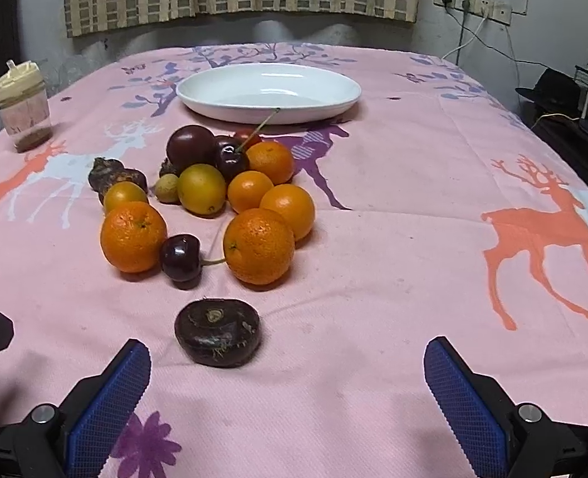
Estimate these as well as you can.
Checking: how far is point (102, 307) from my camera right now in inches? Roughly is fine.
About 7 in.

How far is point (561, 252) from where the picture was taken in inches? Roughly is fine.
About 9 in.

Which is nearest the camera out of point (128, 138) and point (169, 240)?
Point (169, 240).

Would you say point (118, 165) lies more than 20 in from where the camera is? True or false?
False.

